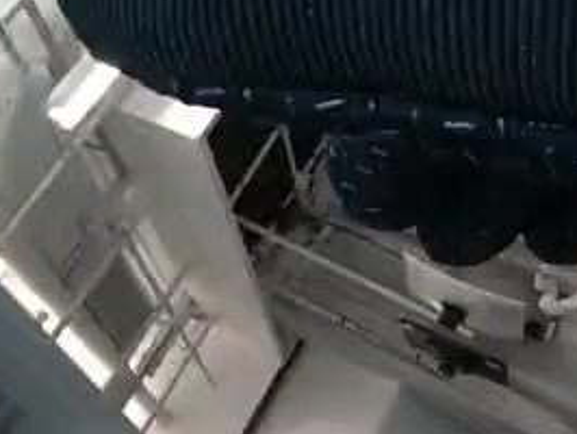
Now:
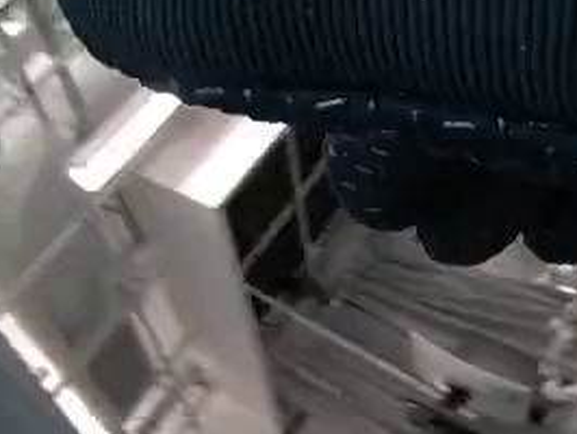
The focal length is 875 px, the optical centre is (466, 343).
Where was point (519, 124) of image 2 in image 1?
on the gripper
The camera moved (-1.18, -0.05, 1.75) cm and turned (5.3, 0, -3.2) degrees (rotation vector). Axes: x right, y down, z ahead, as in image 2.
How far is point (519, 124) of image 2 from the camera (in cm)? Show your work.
Match in image 1: it moves with the camera, so can't triangulate
Depth by eye ≈ 7.3 cm
